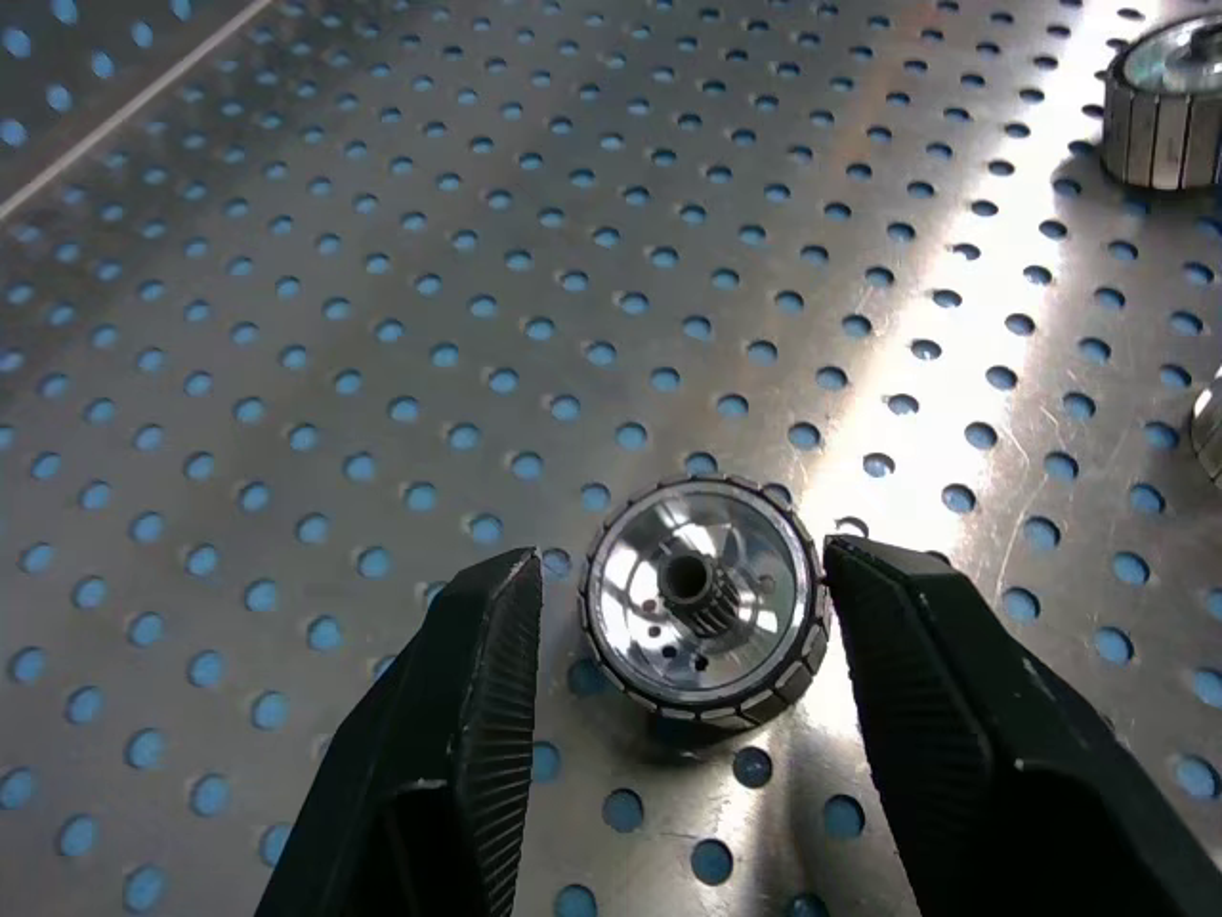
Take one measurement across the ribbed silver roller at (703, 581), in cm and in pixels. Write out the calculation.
Actual size: about 4.2 cm
Edges: (703, 476), (703, 721)
Apparent size = 721 - 476 = 245 px
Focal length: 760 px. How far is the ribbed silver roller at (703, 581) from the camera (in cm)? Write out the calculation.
Depth = focal length * actual size / apparent size = 760 * 4.2 / 245 = 13.0 cm
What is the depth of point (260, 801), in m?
0.150
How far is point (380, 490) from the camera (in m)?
0.186
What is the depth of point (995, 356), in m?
0.180
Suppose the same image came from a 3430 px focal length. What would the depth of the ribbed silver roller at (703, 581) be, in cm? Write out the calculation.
Depth = focal length * actual size / apparent size = 3430 * 4.2 / 245 = 58.8 cm
